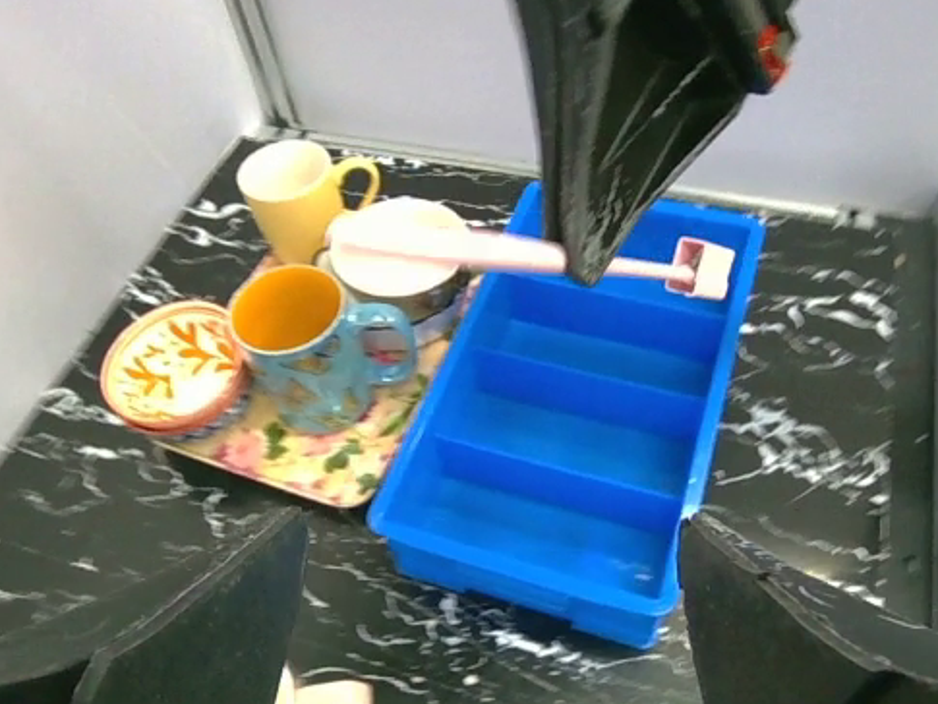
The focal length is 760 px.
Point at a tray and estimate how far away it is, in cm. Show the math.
Pixel: (548, 474)
Edge pixels: (450, 355), (713, 439)
Span in pixels = sqrt((713 - 450)^2 + (439 - 355)^2) = 276 px
Physical span ≈ 19.4 cm
Distance from the camera = focal length * physical span / span in pixels = 760 * 19.4 / 276 = 53.4 cm
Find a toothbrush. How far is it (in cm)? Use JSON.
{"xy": [441, 244], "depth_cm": 23.9}
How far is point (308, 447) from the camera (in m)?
0.615
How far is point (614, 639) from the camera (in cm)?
51.2
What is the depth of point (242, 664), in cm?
11.4
